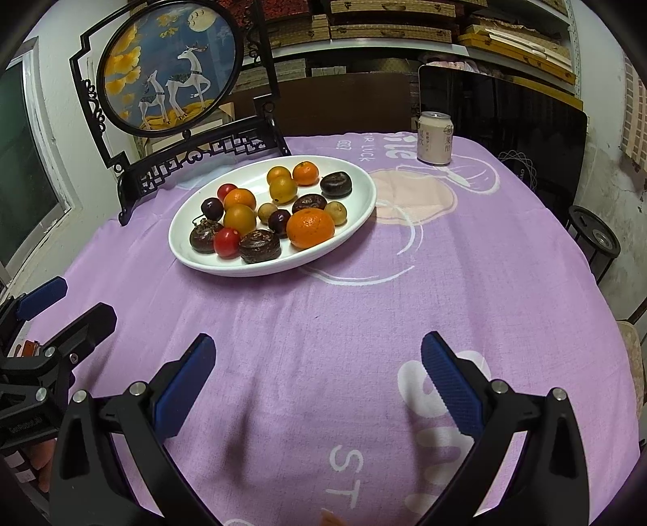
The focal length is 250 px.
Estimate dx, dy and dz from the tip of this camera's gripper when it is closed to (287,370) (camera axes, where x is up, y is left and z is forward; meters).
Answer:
(-0.041, 0.025, 0.039)

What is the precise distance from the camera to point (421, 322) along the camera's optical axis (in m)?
0.180

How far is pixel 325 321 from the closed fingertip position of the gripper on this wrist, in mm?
67

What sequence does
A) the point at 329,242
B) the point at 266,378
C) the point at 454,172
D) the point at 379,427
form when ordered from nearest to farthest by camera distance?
the point at 379,427, the point at 266,378, the point at 329,242, the point at 454,172

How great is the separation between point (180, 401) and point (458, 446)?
0.515 ft

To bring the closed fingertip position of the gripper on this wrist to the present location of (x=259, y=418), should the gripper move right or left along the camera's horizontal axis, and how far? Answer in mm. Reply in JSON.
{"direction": "left", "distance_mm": 42}

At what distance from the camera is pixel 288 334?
0.621ft

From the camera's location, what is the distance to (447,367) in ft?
0.256

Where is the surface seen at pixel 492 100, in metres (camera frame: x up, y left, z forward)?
(1.491, -1.576, 1.495)

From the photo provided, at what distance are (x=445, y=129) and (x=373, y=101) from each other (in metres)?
0.741

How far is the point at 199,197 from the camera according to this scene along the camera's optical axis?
330mm

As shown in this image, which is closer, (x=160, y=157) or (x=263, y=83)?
(x=160, y=157)

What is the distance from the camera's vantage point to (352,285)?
219 millimetres

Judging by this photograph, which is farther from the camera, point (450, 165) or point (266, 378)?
point (450, 165)

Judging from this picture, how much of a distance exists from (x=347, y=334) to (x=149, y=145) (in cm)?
157.5

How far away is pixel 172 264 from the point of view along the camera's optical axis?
0.269 metres

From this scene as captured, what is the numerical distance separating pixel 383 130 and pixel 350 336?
1057 millimetres

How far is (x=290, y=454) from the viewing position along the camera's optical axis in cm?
12.3

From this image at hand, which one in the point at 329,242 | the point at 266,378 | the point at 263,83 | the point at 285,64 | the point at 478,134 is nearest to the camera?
the point at 266,378

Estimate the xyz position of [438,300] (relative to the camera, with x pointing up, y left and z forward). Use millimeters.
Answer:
(-30, -99, 192)

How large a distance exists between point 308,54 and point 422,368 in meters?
1.249

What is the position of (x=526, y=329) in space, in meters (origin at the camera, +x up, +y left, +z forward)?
(-0.055, -0.173, 0.150)

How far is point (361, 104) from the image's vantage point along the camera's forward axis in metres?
0.918

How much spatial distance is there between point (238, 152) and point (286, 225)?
0.329 metres

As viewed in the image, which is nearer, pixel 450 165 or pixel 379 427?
pixel 379 427

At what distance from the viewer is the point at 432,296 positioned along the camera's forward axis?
0.195 metres

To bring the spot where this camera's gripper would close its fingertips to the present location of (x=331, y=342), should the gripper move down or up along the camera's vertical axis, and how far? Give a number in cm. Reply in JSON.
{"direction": "down", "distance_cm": 2.3}
